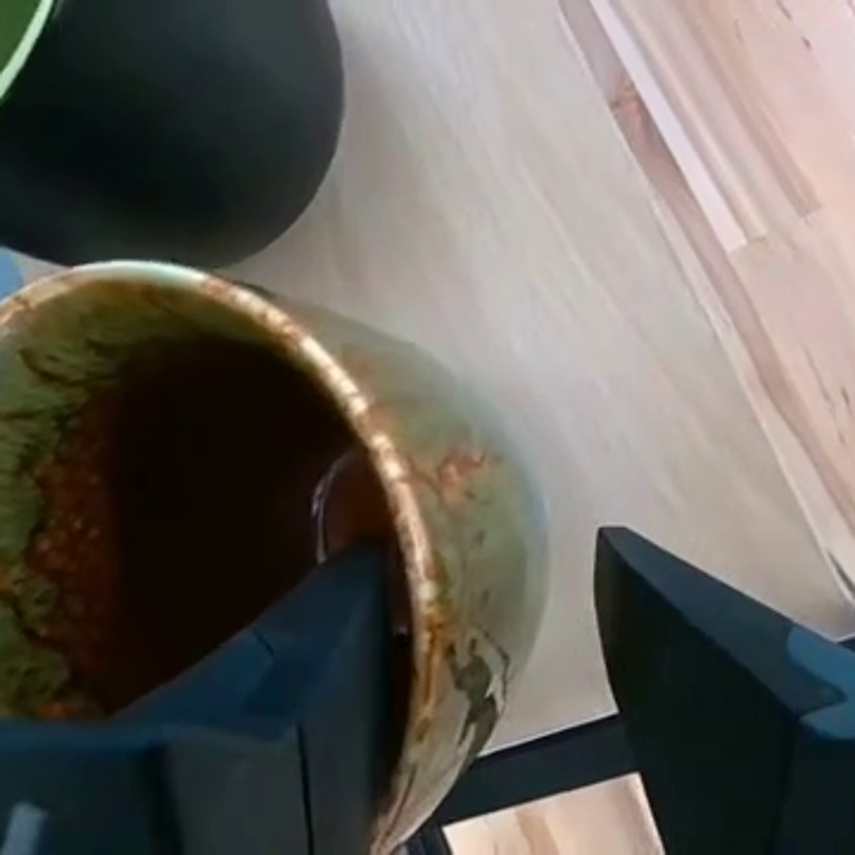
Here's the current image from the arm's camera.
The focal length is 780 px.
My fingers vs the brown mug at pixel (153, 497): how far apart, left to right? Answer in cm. Maybe 6.2 cm left.
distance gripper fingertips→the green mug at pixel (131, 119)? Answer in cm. It measures 10.7 cm.
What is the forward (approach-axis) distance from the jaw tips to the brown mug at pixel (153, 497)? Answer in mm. 36 mm or so.
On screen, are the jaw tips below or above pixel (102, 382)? The jaw tips appear below pixel (102, 382) in the photo.
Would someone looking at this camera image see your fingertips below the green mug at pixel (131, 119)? Yes.
